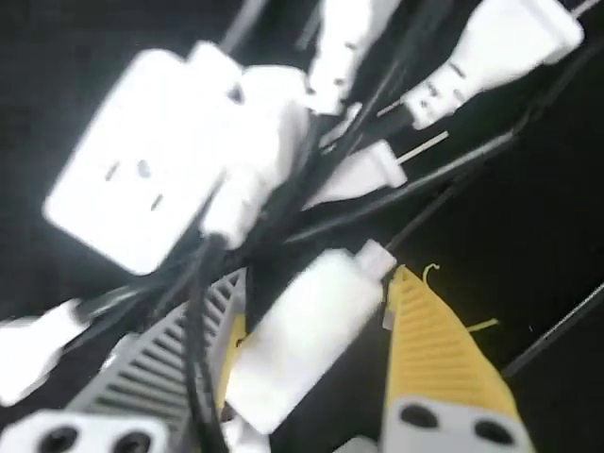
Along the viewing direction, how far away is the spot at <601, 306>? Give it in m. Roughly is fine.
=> 0.13 m
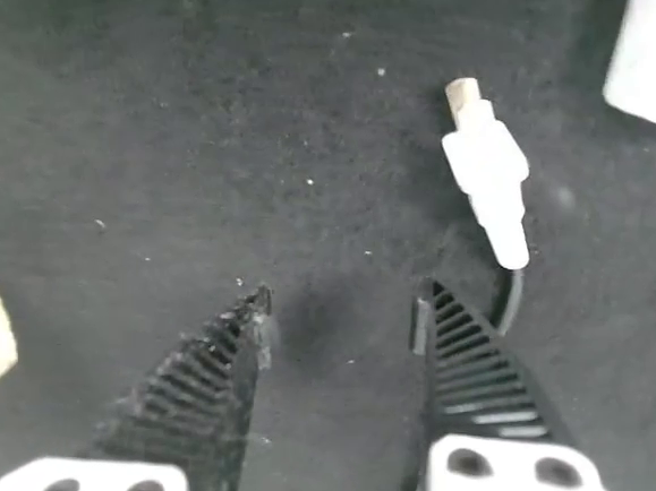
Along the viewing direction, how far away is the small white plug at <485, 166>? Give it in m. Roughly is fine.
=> 0.12 m
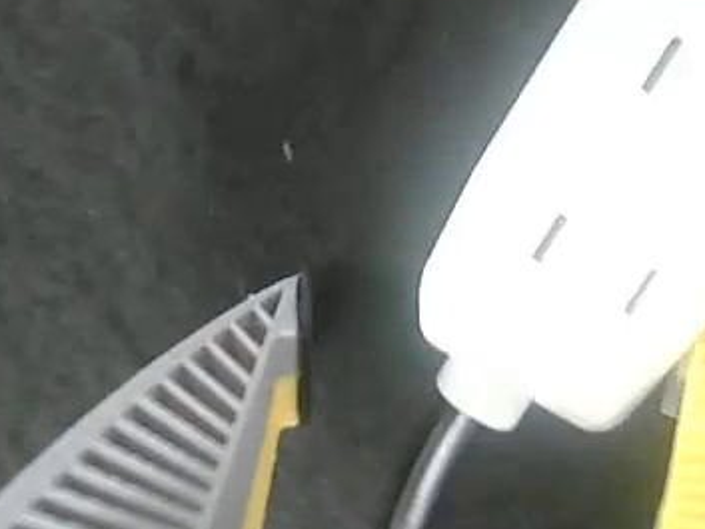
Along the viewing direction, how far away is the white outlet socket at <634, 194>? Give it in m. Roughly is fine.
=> 0.10 m
